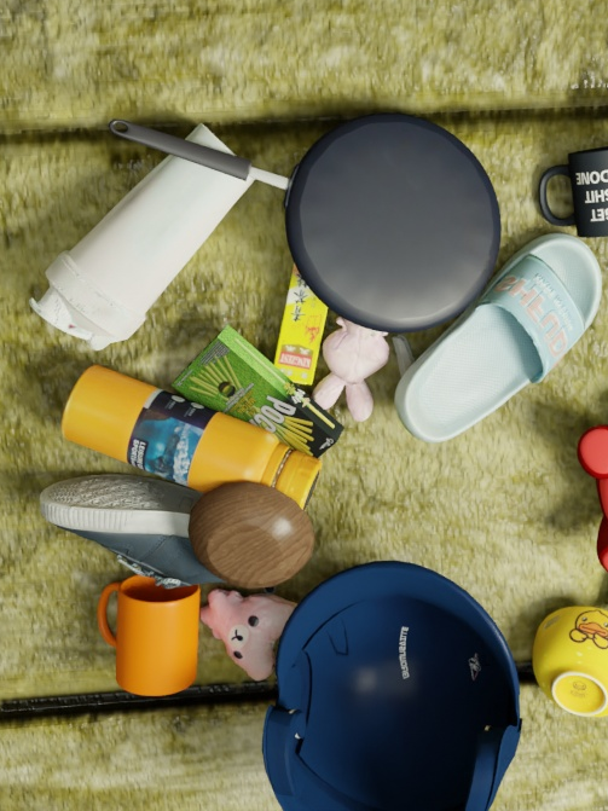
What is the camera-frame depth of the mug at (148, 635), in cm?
109.4
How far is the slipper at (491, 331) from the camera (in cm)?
103.4
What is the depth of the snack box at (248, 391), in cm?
105.6
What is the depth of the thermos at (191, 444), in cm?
103.6
